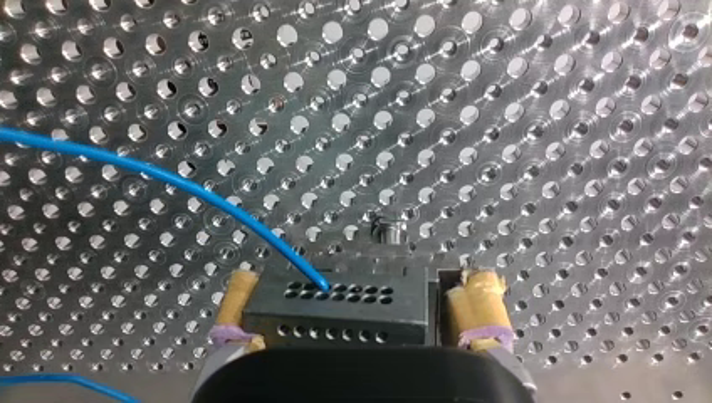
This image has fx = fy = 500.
[request] Give the depth of the perforated metal tabletop at 546,126 relative to the camera.
[reply] ~23.7 centimetres
[request] Camera distance of the spot at 541,353?
[reply] ~29.8 centimetres
[request] What is the depth separation between the spot at 513,96 and the spot at 224,220, the farther of the two?
[reply] ~3.6 centimetres
[request] Less than 40 centimetres between the lens and the spot at 88,94? (Y/N)
[reply] Y
[request] From this vantage point, how far off is the spot at 59,175?
[reply] ~25.9 centimetres
[request] camera to the spot at 580,224 distance pls
[reply] ~26.0 centimetres
[request] Give the depth of the spot at 442,220 relative to the camera.
[reply] ~26.3 centimetres
